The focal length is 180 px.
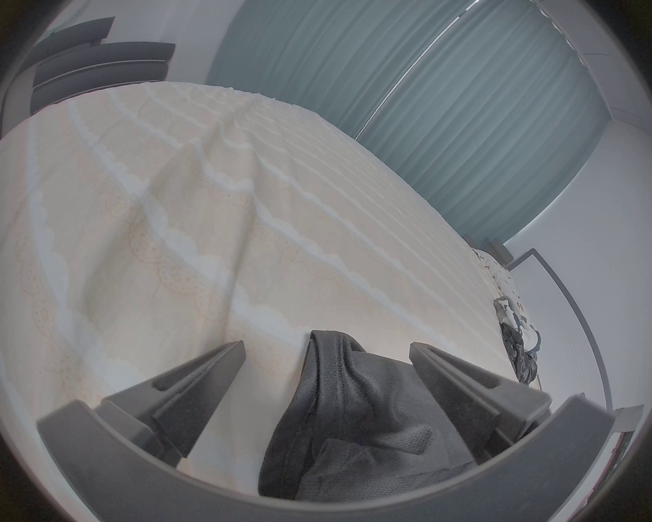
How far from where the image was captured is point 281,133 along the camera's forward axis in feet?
1.064

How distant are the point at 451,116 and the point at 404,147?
42.4 cm

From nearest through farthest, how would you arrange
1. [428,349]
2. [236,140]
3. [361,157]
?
1. [428,349]
2. [236,140]
3. [361,157]

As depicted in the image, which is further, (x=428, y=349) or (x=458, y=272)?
(x=458, y=272)

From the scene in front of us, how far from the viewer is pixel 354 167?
450 millimetres

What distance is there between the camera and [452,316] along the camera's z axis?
0.255 m

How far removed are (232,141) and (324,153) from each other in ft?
0.792

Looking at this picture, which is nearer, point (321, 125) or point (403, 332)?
point (403, 332)

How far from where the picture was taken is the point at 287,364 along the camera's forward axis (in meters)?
0.095

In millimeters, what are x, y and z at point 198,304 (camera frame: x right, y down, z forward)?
(-69, 24, 84)

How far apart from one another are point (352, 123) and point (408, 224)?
3.897 ft

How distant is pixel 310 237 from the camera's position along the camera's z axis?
171 millimetres

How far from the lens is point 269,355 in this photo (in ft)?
0.302

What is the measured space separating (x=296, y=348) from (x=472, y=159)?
65.23 inches

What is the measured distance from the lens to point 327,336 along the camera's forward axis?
11.2 cm

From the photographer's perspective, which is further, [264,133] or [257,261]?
[264,133]

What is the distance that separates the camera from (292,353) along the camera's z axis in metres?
0.100

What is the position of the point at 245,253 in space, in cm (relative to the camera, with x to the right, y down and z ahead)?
(-5.7, -0.6, 12.2)

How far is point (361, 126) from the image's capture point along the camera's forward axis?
112.7 centimetres

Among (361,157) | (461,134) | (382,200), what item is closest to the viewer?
(382,200)

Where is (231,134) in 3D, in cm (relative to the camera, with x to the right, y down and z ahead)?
(-13.9, -18.6, 21.2)

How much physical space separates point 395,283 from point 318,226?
11.5 cm

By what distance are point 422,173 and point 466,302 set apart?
125.2 centimetres
